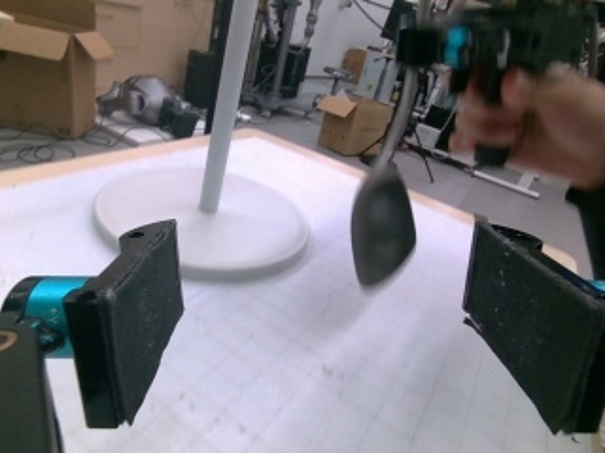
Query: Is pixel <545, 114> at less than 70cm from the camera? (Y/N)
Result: Y.
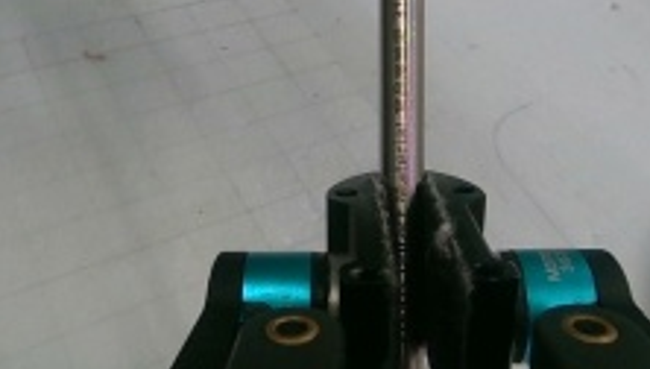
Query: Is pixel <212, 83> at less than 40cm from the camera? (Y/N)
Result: Y.
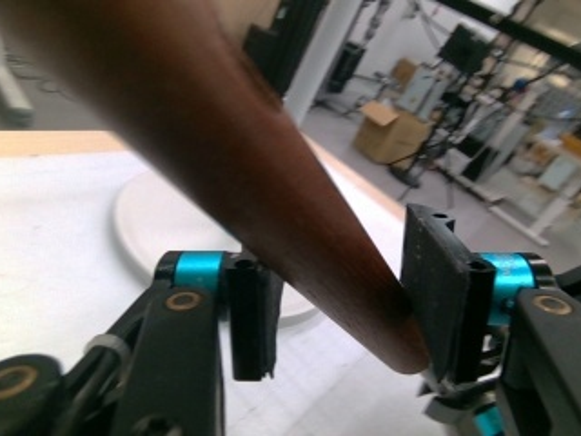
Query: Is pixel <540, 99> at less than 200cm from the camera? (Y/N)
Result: N.
